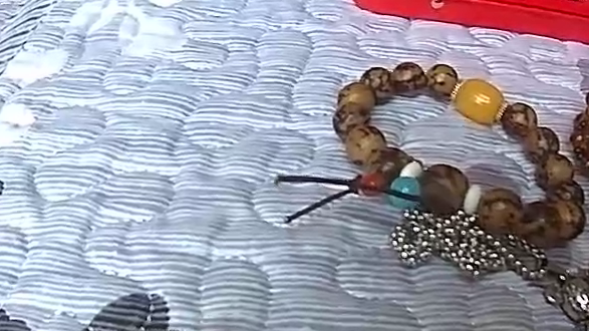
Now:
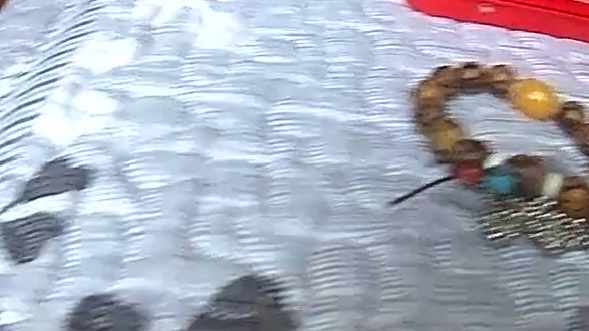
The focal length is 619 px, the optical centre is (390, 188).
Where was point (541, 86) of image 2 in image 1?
[486, 87]
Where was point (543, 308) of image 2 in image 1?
out of view
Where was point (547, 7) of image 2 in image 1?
[507, 1]
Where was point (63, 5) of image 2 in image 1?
[6, 16]
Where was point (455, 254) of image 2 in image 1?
[359, 274]
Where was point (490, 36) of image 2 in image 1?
[441, 34]
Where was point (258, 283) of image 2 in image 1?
[143, 302]
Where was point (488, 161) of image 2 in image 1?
[404, 171]
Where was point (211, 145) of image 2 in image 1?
[120, 157]
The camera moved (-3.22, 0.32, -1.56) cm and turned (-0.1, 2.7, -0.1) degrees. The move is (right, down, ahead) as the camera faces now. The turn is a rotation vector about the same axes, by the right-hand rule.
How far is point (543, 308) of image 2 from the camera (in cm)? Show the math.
In image 1: out of view, so can't triangulate
Estimated depth ≈ 15.9 cm
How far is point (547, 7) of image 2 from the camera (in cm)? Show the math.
In image 1: (507, 1)
Lens distortion: too large to triangulate
Estimated depth ≈ 24.8 cm
